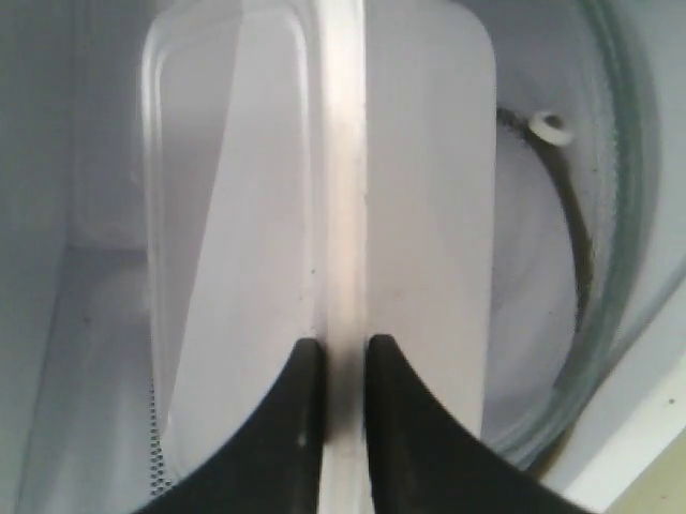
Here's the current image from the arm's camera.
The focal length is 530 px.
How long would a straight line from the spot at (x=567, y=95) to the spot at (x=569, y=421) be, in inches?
About 4.3 inches.
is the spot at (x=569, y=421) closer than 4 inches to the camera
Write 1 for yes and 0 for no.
0
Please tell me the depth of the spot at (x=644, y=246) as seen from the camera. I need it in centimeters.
Depth: 16.3 centimeters.
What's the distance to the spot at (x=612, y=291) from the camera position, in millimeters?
It's 170 millimeters away.
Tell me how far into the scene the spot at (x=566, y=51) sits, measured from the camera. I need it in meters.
The camera is 0.177 meters from the spot at (x=566, y=51).
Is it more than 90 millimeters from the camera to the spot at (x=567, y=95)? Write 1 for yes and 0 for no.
1
